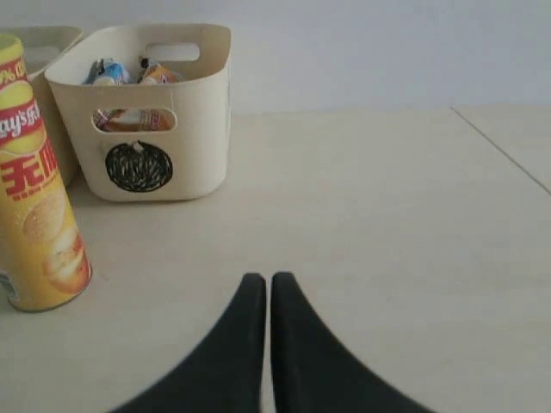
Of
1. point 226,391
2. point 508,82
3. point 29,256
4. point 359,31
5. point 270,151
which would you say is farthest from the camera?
point 508,82

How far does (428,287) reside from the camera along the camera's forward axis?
14.43 inches

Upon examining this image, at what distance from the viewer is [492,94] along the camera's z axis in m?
0.698

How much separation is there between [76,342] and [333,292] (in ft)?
0.674

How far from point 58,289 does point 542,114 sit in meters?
0.712

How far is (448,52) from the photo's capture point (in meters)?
0.653

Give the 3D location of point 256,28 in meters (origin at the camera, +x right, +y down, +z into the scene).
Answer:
(-0.026, -0.230, 0.613)

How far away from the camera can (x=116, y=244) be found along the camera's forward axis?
0.418 m

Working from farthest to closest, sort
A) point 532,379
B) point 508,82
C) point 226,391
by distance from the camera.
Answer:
point 508,82
point 532,379
point 226,391

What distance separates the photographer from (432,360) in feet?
1.010

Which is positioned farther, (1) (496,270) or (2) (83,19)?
(2) (83,19)

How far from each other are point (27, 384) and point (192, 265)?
15.0 centimetres

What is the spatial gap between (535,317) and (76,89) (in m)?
0.435

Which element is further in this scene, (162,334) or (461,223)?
(461,223)

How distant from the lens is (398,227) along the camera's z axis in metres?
0.436

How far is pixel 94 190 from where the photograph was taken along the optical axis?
472 mm

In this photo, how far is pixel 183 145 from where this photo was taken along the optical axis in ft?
1.415

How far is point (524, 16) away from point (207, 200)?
540mm

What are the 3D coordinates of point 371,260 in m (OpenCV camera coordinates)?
(0.090, 0.067, 0.396)

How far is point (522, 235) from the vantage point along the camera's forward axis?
42.5 centimetres

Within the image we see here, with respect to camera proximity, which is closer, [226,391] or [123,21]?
[226,391]

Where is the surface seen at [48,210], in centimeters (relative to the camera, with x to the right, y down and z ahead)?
(-16.7, 1.6, 31.6)

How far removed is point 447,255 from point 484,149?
0.794ft
